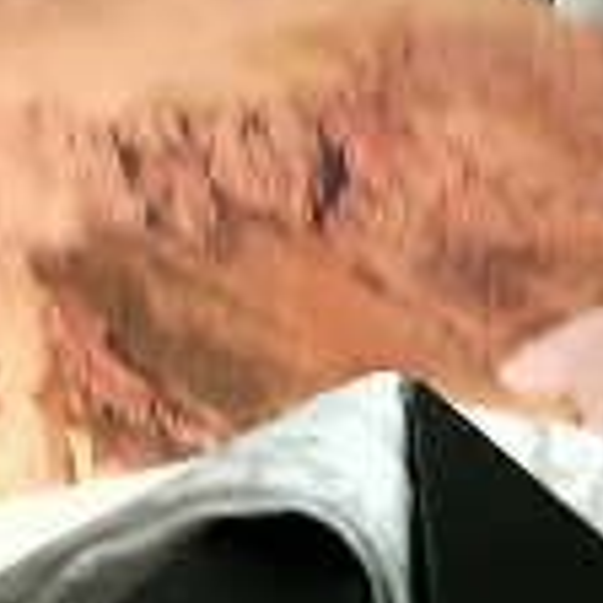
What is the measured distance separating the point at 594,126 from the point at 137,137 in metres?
0.395

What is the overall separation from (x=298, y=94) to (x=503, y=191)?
0.554ft

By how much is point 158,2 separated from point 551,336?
38.2cm

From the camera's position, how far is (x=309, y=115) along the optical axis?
94.2 cm

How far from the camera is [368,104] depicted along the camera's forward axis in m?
0.972

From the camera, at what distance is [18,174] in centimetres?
81.7

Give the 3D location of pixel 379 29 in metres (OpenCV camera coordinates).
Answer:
(0.063, -0.220, 1.036)

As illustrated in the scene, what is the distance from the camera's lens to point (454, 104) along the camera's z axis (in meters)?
1.006

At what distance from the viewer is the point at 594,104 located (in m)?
1.066

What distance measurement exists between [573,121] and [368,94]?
0.182m

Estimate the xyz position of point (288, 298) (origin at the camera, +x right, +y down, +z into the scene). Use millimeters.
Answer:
(-8, -2, 827)

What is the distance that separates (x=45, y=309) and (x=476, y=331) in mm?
285

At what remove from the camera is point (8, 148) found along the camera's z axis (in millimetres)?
828

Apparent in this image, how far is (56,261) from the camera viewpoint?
787mm

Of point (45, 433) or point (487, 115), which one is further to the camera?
point (487, 115)

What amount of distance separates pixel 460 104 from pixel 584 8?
230 millimetres

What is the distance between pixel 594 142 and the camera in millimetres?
1036

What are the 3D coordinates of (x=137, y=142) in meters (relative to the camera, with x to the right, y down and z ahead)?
(-0.110, -0.107, 0.869)

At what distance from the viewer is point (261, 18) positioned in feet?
3.264
